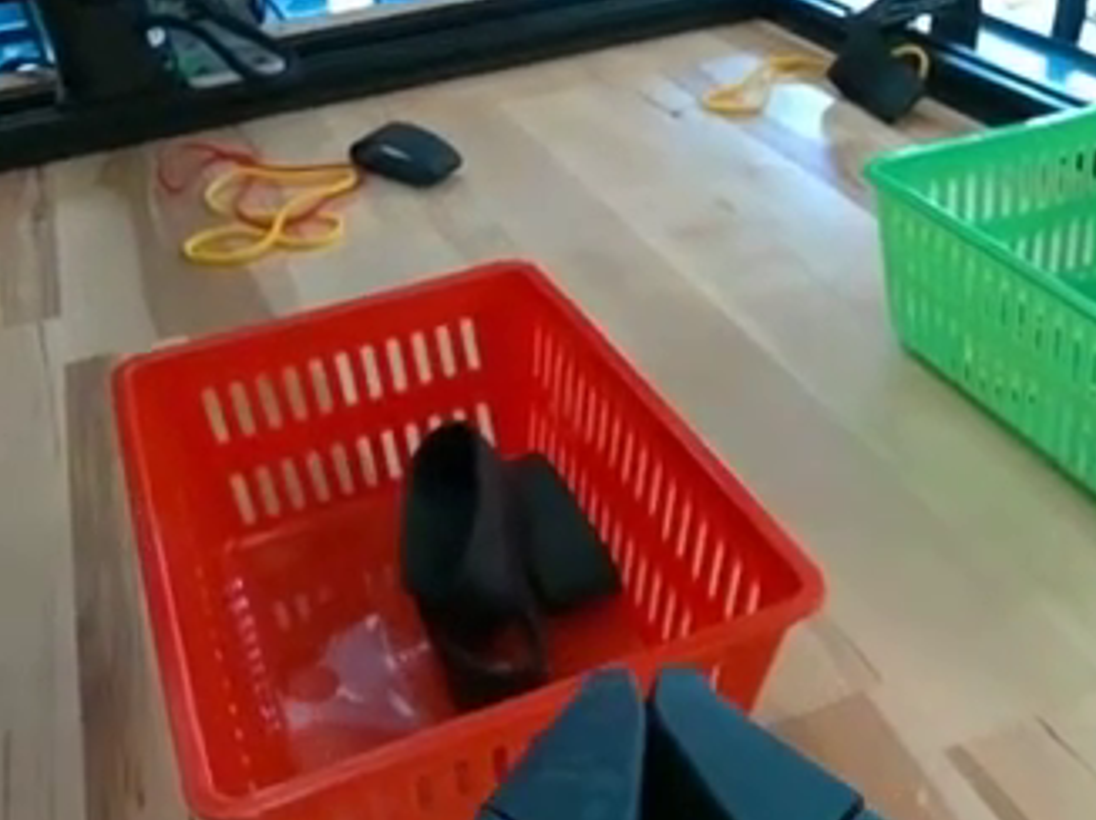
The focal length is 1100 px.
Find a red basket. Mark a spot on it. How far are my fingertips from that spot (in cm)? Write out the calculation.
Where the fingertips would meet: at (654, 714), depth ≈ 10.9 cm
Red basket: at (277, 415), depth ≈ 29.0 cm
Forward = object depth - fingertip depth = 29.0 - 10.9 = 18.1 cm
Right of the fingertips ≈ -8.2 cm
Down from the fingertips ≈ -4.8 cm
Straight-line distance = sqrt(forward^2 + right^2 + down^2) = sqrt(18.1^2 + (-8.2)^2 + (-4.8)^2) = 20.4 cm
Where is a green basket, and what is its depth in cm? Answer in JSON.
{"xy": [1077, 220], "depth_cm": 36.3}
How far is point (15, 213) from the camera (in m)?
0.505
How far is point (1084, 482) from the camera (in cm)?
29.1
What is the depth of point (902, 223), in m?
0.322
